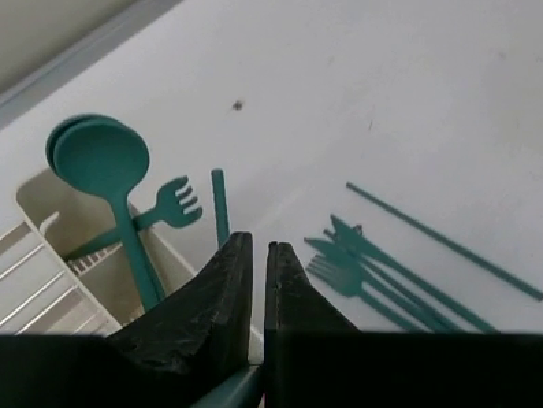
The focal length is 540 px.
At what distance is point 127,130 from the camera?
0.801 feet

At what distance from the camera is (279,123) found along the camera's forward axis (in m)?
0.516

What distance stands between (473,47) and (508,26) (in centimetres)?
5.0

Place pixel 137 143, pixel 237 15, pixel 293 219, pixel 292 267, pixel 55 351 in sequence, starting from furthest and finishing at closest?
pixel 237 15 → pixel 293 219 → pixel 137 143 → pixel 292 267 → pixel 55 351

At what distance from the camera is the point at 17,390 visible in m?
0.033

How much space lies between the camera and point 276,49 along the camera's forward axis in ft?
1.820

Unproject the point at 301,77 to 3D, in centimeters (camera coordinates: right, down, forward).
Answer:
(3.0, -12.8, 53.9)

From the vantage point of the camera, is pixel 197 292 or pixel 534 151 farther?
pixel 534 151

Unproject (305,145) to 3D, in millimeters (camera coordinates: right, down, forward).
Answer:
(32, -55, 505)

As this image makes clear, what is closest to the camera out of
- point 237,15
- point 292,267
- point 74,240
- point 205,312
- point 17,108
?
point 205,312

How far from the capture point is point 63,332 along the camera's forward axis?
41.4cm

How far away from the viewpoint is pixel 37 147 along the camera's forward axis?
510 millimetres

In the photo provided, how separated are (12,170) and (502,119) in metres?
0.467

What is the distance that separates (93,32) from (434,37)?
0.367m

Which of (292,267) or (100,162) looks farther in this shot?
(100,162)

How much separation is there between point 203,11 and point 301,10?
107 millimetres

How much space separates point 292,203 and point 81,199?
0.671ft

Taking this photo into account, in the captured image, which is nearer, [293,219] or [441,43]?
[293,219]

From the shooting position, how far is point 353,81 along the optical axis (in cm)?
53.6

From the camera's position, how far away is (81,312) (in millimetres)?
421

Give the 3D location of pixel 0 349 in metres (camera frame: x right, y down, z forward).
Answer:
(-0.017, 0.009, 0.034)

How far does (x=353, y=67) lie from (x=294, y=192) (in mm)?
154

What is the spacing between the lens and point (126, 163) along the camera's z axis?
0.253 m
